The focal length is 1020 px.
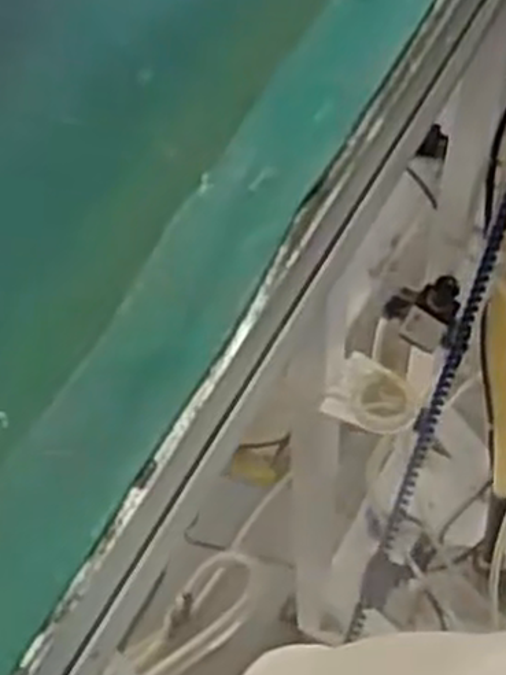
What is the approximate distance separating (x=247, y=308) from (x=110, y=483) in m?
0.085

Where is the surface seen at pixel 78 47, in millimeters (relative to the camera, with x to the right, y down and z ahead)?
(-71, -119, 470)

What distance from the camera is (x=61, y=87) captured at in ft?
1.497

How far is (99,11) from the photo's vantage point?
48.0 cm

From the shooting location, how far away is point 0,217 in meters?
0.417

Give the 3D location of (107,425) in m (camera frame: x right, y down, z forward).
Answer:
(-0.050, 0.032, 0.362)

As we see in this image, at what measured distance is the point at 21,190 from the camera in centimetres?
42.4

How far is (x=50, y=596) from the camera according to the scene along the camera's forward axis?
1.090ft

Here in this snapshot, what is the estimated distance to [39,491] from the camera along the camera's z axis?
0.352m

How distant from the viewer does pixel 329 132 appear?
427 mm

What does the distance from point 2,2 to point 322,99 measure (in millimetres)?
150

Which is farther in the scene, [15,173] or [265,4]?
[265,4]

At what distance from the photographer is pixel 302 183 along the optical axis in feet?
1.375

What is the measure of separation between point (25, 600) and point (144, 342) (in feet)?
0.332

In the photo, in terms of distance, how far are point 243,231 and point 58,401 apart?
3.88 inches

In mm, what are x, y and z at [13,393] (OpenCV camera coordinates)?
(-84, 21, 379)

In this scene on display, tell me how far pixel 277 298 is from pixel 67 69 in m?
0.141

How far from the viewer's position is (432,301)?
0.842 meters

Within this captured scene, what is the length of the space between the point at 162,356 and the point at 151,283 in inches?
1.23
